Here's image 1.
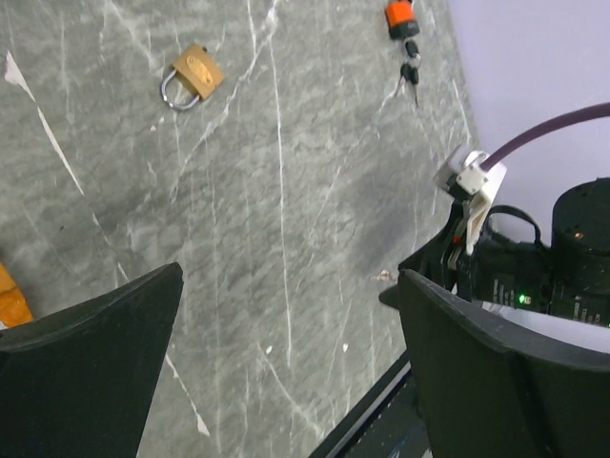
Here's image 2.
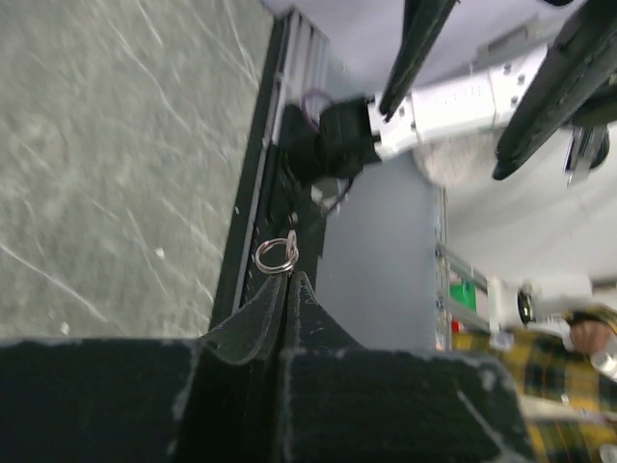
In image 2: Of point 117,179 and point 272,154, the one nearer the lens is point 117,179.
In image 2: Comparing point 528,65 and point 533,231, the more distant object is point 533,231.
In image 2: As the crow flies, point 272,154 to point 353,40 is 32.2 cm.
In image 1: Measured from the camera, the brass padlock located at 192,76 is 30.8 cm away.
